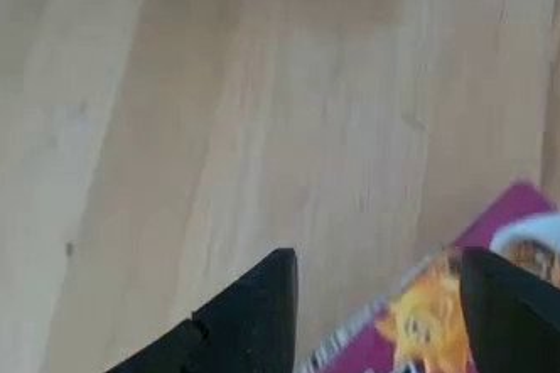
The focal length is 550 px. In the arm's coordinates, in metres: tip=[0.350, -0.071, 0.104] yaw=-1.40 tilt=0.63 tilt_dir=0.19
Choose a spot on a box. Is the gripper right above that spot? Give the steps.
Box: at (429, 336)
Going straight down, the gripper lands at: (357, 298)
Error right in the image ~ 0.021 m
Error up in the image ~ -0.015 m
Image right, in the arm's axes = (cos(yaw), sin(yaw)) = (cos(-1.40), sin(-1.40)) = (0.170, -0.985)
Image up, in the arm's axes = (-sin(yaw), cos(yaw)) = (0.985, 0.170)
Move = error right * image right + error up * image up = 0.021 * (0.170, -0.985) + (-0.015) * (0.985, 0.170) = (-0.011, -0.023) m
Target = tip + move = (0.350, -0.071) + (-0.011, -0.023) = (0.339, -0.094) m
Length of the move = sqrt((-0.011)**2 + (-0.023)**2) = 0.025 m
Lined up (within 0.02 m)? 0.025 >= 0.02, so no
